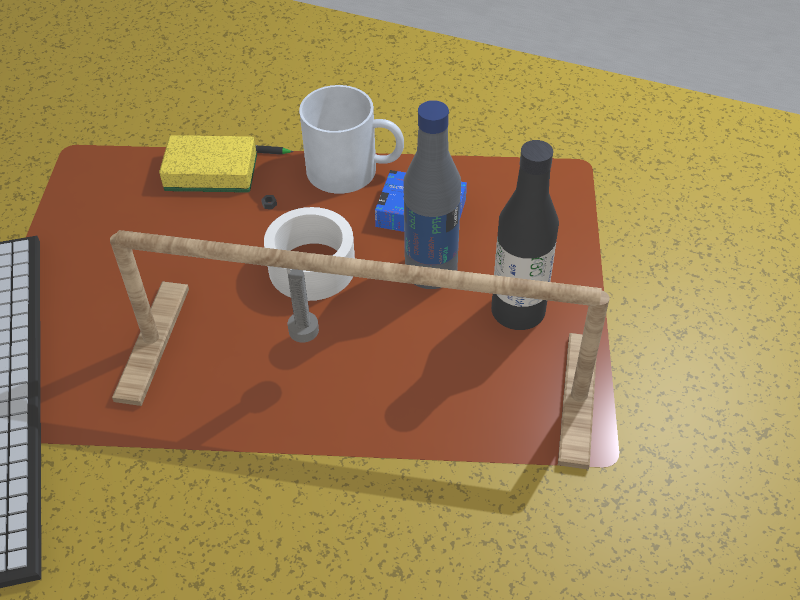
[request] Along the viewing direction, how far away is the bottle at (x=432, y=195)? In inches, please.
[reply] 40.5
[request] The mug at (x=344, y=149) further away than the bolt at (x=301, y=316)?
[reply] Yes
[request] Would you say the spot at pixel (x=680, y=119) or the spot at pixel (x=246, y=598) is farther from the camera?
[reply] spot at pixel (x=680, y=119)
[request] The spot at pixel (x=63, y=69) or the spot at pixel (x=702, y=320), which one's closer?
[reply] spot at pixel (x=702, y=320)
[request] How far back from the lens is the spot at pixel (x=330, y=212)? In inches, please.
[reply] 45.3
